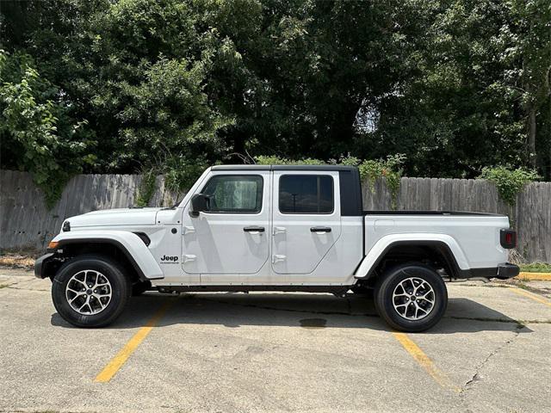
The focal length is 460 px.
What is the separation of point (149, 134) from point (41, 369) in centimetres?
777

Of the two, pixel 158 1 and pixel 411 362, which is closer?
pixel 411 362

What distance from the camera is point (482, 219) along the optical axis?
5.57 m

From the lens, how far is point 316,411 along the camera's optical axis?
11.6ft

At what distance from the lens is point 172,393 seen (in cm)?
382

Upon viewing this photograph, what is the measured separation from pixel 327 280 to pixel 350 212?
874 mm

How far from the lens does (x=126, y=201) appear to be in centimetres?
1090

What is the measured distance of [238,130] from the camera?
1327cm

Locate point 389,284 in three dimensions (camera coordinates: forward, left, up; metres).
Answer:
(5.49, -1.36, -0.93)

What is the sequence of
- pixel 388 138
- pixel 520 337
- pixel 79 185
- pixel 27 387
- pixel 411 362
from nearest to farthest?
pixel 27 387
pixel 411 362
pixel 520 337
pixel 79 185
pixel 388 138

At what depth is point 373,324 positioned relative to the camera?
19.2ft

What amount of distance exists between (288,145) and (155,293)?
8.54m

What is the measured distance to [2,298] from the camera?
22.8 feet

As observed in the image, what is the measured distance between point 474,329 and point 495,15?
1234 cm

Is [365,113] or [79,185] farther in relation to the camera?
[365,113]

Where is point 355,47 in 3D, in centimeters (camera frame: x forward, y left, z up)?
(1430, -251, 495)

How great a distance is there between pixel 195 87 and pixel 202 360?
328 inches

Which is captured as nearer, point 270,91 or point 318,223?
point 318,223

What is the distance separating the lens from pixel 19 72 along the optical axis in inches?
398

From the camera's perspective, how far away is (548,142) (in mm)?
15008

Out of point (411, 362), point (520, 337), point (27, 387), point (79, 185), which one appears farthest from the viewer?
point (79, 185)

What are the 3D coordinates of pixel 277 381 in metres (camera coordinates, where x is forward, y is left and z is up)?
(4.07, -0.02, -1.55)

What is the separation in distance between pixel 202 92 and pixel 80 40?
3.51 metres
